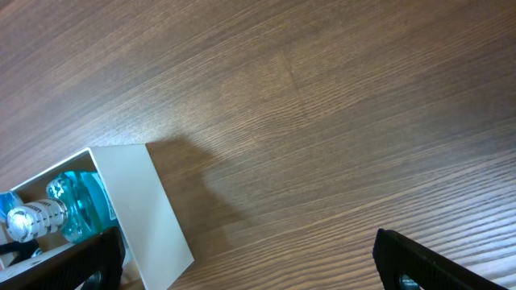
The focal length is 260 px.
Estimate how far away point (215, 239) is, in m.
0.367
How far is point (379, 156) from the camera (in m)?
0.318
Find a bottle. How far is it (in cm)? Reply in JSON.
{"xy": [76, 212], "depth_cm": 25.3}
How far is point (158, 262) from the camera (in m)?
0.308
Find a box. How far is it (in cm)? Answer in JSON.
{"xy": [160, 253], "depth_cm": 31.6}
